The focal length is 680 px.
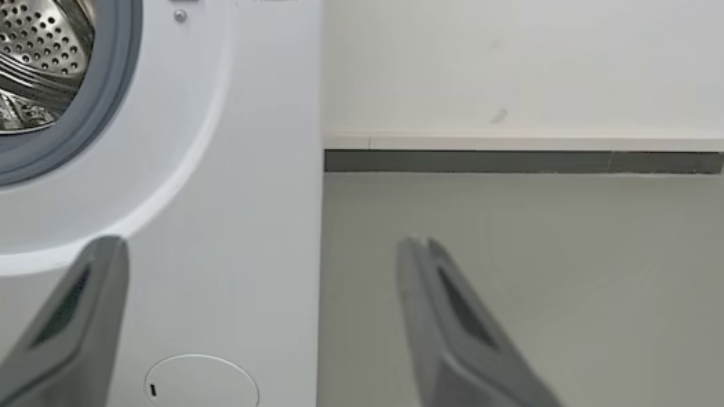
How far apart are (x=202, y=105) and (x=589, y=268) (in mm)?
685

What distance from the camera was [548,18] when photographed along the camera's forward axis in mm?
1083

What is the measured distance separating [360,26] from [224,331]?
618 mm

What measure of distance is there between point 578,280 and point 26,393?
3.193 feet

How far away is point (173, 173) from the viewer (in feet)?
1.75

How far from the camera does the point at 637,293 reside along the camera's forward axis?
97.5cm

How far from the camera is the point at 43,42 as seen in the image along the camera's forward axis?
0.85 m

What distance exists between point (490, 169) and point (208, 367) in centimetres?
71.1

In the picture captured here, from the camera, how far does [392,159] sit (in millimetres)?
1194

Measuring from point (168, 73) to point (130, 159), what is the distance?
8.3 centimetres

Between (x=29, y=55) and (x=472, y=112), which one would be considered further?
(x=472, y=112)

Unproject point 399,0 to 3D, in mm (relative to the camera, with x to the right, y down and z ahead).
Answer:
(51, -305, 1054)

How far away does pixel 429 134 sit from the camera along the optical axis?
1.17m

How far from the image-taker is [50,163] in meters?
0.53

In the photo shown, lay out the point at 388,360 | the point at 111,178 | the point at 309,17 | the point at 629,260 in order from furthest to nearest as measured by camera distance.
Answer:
1. the point at 629,260
2. the point at 388,360
3. the point at 111,178
4. the point at 309,17

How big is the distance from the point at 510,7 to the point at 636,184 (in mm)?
371

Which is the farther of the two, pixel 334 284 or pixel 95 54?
pixel 334 284

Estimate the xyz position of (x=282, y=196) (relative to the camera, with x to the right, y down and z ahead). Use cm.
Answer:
(-6.4, -0.6, 53.3)

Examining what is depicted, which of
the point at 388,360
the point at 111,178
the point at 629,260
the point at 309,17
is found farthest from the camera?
the point at 629,260

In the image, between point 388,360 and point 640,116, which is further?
point 640,116

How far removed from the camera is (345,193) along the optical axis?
1145 millimetres

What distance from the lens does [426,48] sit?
1097mm

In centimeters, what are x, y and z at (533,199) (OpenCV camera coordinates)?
(26.7, -0.7, 115.6)
